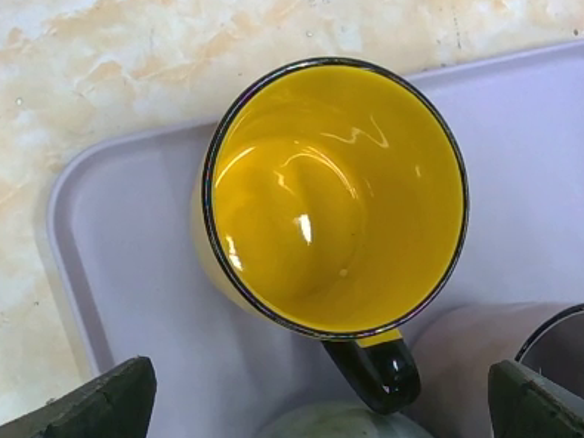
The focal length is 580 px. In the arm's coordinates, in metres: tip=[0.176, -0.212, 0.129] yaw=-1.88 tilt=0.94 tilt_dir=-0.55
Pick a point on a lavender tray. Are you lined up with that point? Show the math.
Lavender tray: at (133, 271)
Going straight down, the gripper lands at: (247, 352)
Gap right in the picture ≈ -0.049 m
Gap up in the picture ≈ 0.035 m
Picture right, in the arm's axes = (cos(yaw), sin(yaw)) = (cos(-1.88), sin(-1.88)) = (-0.304, -0.953)
Picture up, in the arm's axes = (-sin(yaw), cos(yaw)) = (0.953, -0.304)
Move = gap right × picture right + gap up × picture up = -0.049 × (-0.304, -0.953) + 0.035 × (0.953, -0.304) = (0.048, 0.036) m
Target = tip + move = (0.176, -0.212) + (0.048, 0.036) = (0.224, -0.176) m
Distance to move = √(0.048² + 0.036²) = 0.060 m
Lined up (within 0.02 m)? 0.060 ≥ 0.02, so no
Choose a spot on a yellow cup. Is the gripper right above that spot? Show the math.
Yellow cup: at (336, 197)
Going straight down, the gripper lands at: (247, 352)
Gap right in the picture ≈ 0.038 m
Gap up in the picture ≈ 0.069 m
Picture right, in the arm's axes = (cos(yaw), sin(yaw)) = (cos(-1.88), sin(-1.88)) = (-0.304, -0.953)
Picture up, in the arm's axes = (-sin(yaw), cos(yaw)) = (0.953, -0.304)
Move = gap right × picture right + gap up × picture up = 0.038 × (-0.304, -0.953) + 0.069 × (0.953, -0.304) = (0.054, -0.057) m
Target = tip + move = (0.176, -0.212) + (0.054, -0.057) = (0.230, -0.269) m
Distance to move = √(0.054² + (-0.057)²) = 0.079 m
Lined up (within 0.02 m)? 0.079 ≥ 0.02, so no
